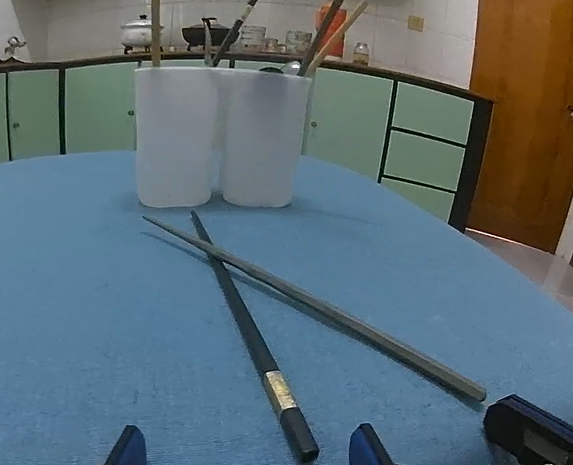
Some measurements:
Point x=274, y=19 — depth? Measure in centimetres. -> Its depth is about 213cm.
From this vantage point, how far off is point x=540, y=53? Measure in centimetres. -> Close to 197cm.
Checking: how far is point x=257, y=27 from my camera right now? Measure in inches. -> 70in from the camera.
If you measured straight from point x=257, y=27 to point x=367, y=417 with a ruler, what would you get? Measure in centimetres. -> It comes to 195cm.
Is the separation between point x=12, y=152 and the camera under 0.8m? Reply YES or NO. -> NO
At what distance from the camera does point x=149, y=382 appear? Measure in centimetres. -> Close to 14cm.
